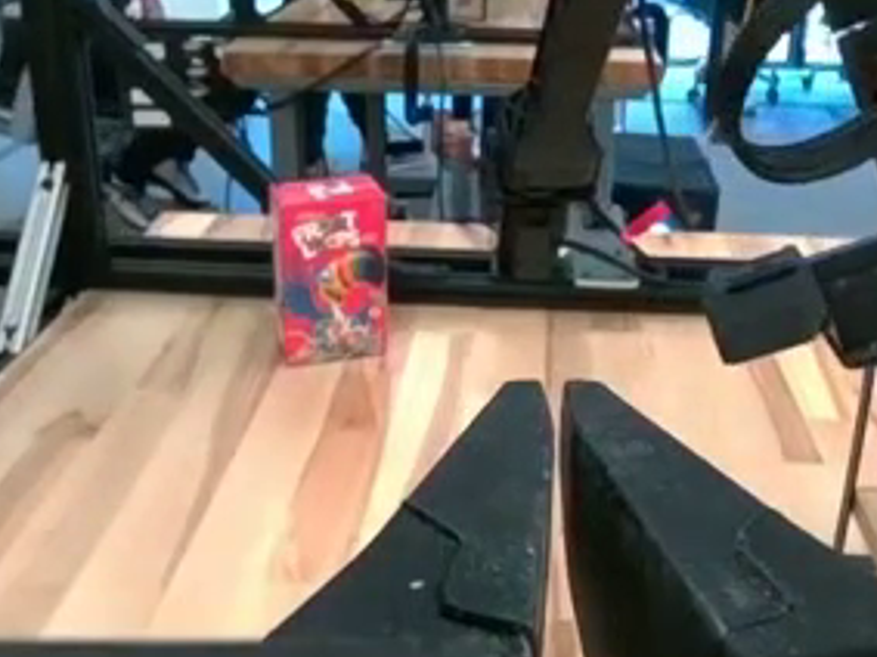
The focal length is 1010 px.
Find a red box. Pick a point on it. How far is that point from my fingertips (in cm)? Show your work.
Where the fingertips would meet: pixel (577, 435), depth ~ 10.9 cm
Red box: pixel (330, 212), depth ~ 66.3 cm
Ahead = object depth - fingertip depth = 66.3 - 10.9 = 55.4 cm
Right of the fingertips ~ -10.9 cm
Down from the fingertips ~ -5.2 cm
Total distance = sqrt(ahead**2 + right**2 + down**2) = sqrt(55.4**2 + (-10.9)**2 + (-5.2)**2) = 56.7 cm
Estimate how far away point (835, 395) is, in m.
0.67
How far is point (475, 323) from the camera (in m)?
0.77
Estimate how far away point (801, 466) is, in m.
0.59
